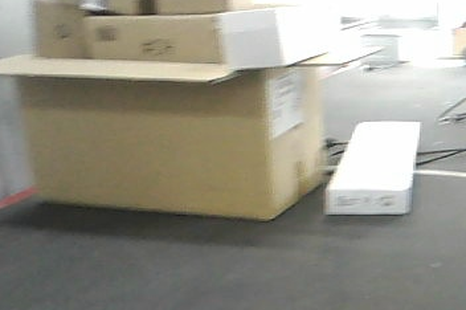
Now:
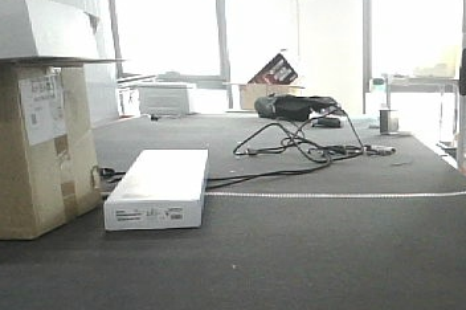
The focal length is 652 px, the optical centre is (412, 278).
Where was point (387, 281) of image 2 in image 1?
out of view
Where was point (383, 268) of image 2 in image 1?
out of view
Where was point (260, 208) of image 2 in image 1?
[462, 192]
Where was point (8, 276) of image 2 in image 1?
[252, 260]
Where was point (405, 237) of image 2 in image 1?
out of view
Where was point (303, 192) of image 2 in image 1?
out of view
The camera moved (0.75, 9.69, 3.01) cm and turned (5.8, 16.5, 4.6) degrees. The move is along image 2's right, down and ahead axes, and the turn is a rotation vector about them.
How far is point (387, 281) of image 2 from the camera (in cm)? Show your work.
Match in image 1: out of view, so can't triangulate
Depth ≈ 81.9 cm
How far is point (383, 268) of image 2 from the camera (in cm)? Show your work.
Match in image 1: out of view, so can't triangulate
Depth ≈ 87.2 cm
